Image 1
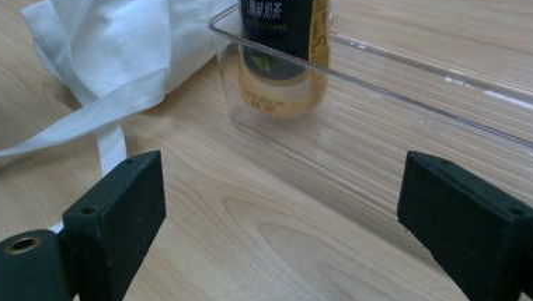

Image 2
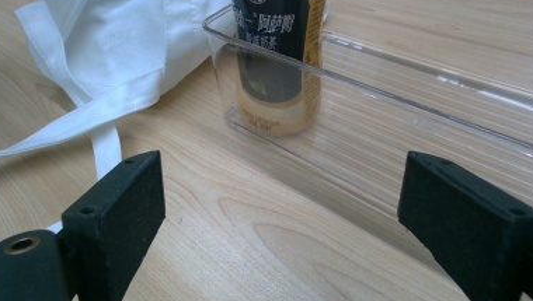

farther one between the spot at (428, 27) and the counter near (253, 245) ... The spot at (428, 27)
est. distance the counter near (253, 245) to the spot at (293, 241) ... 0.023 meters
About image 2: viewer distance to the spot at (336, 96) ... 0.149 meters
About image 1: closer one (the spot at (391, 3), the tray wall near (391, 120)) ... The tray wall near (391, 120)
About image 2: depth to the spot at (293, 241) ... 0.170 meters
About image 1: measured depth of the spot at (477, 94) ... 0.240 meters
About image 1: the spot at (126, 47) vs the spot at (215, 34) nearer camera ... The spot at (215, 34)
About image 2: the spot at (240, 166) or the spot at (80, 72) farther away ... The spot at (80, 72)
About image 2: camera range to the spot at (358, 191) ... 0.189 meters
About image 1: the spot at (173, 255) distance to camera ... 0.167 meters
